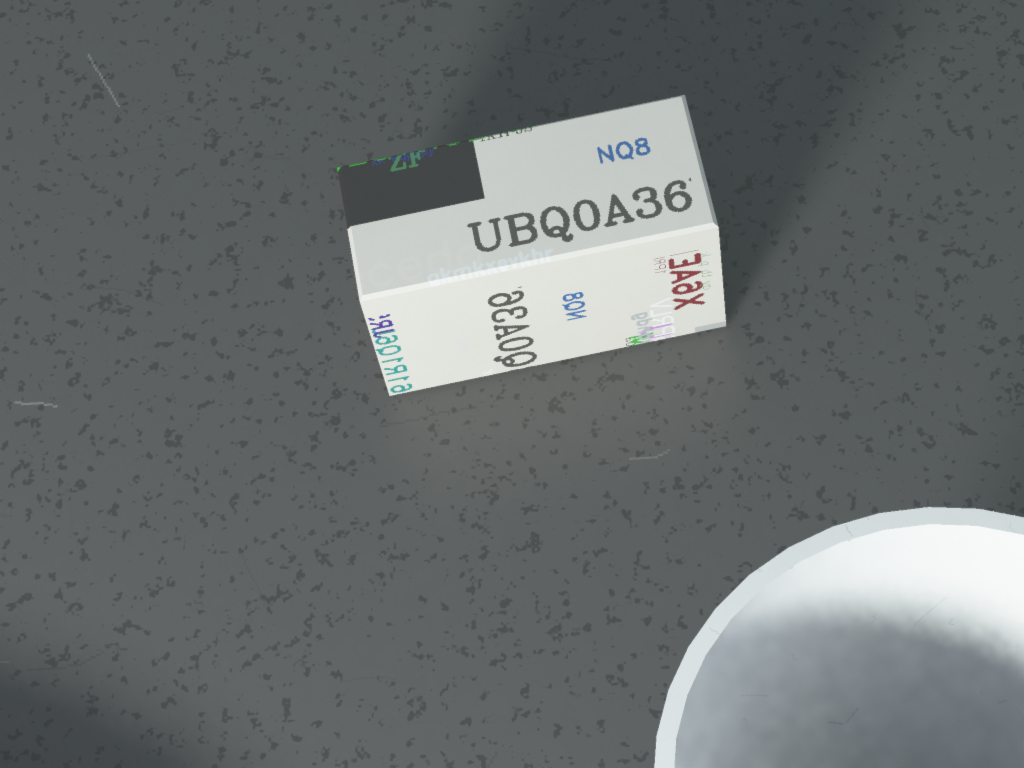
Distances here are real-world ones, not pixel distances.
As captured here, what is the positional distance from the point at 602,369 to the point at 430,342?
38 millimetres

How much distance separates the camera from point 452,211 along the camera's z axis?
0.509 metres

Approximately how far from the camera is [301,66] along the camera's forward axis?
0.579m

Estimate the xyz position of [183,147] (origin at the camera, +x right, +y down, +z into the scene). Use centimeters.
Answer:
(-7.2, -5.2, 57.2)

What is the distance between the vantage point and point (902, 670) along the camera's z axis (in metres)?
0.444

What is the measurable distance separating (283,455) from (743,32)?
0.138 meters

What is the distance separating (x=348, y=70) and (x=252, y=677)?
5.67 inches

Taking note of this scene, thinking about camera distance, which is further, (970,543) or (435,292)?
(435,292)

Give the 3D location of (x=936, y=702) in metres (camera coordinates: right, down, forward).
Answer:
(0.073, 0.055, 0.453)

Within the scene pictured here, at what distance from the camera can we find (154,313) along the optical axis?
553mm

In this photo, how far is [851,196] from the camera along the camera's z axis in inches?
21.55

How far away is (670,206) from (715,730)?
125 millimetres

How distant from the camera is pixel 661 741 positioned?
39.8 cm

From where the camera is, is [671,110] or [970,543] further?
[671,110]

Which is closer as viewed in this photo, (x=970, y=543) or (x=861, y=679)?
(x=970, y=543)

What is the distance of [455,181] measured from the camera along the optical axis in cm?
51.3

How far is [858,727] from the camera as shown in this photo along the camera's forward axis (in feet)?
1.497
